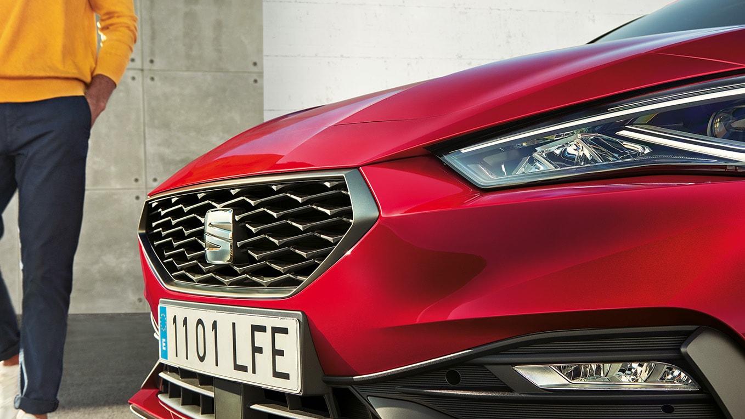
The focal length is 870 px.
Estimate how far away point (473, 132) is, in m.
1.319
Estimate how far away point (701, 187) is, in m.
1.187
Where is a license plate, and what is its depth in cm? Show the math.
Position in the image: (232, 343)
Opposite edges: (159, 327), (299, 360)
Span in the image = sqrt((299 - 159)^2 + (360 - 327)^2) = 144 px
Physical span: about 23.6 cm
Distance = focal length * physical span / span in the image = 870 * 23.6 / 144 = 142.6 cm
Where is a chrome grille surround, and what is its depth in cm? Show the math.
Position in the image: (260, 232)
Opposite edges: (144, 250), (376, 212)
Span in the image = sqrt((376 - 144)^2 + (250 - 212)^2) = 235 px
Physical span: about 39.0 cm
Distance = focal length * physical span / span in the image = 870 * 39.0 / 235 = 144.4 cm
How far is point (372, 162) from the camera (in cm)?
132.7
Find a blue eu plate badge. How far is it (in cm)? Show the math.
Position in the image: (163, 333)
Opposite edges: (162, 306), (164, 358)
Span in the image = sqrt((164 - 162)^2 + (358 - 306)^2) = 52 px
Physical span: about 9.8 cm
Distance = focal length * physical span / span in the image = 870 * 9.8 / 52 = 164.0 cm
